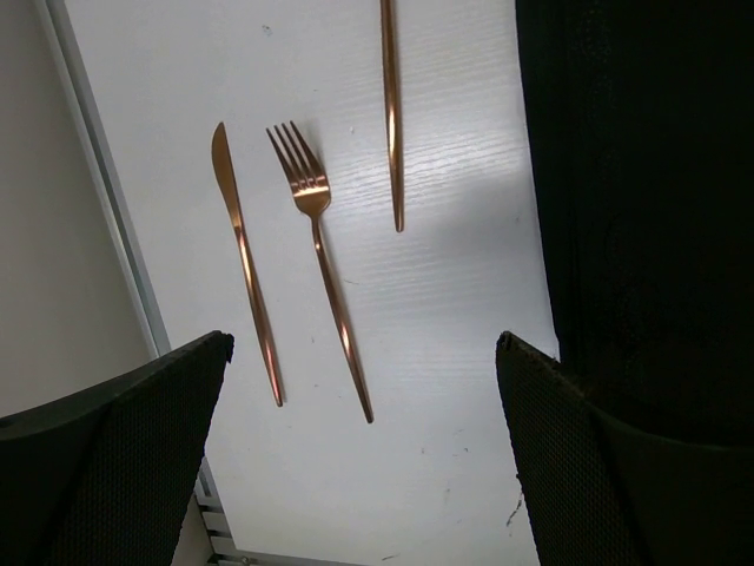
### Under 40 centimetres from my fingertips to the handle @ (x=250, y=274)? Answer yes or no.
yes

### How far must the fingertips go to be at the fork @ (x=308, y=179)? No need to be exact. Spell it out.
eighteen centimetres

